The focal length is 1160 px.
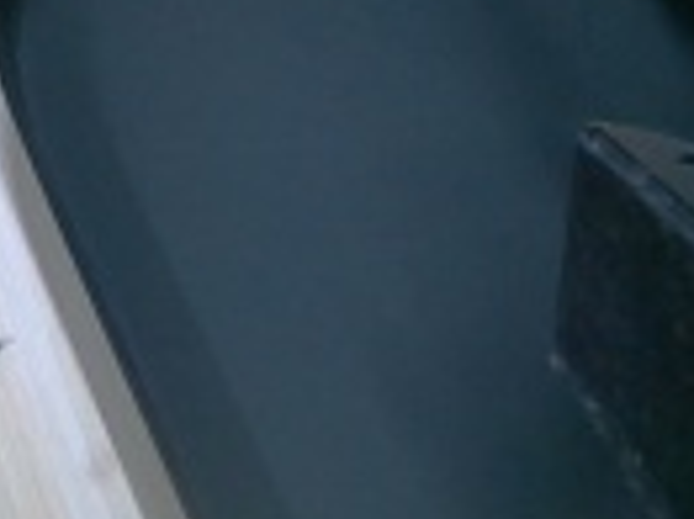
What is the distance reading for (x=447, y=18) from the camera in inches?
10.59

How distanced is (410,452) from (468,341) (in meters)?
0.026

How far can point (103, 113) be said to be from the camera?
255mm

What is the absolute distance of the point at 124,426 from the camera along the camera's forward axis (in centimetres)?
23.1

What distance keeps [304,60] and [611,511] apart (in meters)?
0.113

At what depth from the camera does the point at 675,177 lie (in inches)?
3.73

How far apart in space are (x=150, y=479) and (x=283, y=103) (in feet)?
0.287

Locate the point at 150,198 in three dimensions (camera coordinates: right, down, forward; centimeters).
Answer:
(-4.3, -1.3, 24.8)

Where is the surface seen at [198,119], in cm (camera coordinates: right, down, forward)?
(-3.4, -3.2, 25.6)

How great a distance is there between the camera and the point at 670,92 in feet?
0.867

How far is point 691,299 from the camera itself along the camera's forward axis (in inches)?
3.44

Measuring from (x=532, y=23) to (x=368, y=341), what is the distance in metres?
0.085

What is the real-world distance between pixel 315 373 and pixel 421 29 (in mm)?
85

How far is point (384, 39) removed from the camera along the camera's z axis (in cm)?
26.6

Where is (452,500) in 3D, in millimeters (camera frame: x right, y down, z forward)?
(19, 45, 231)

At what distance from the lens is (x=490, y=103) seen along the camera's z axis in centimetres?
26.2

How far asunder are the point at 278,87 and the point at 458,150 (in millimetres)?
42

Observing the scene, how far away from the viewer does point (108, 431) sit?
231 millimetres
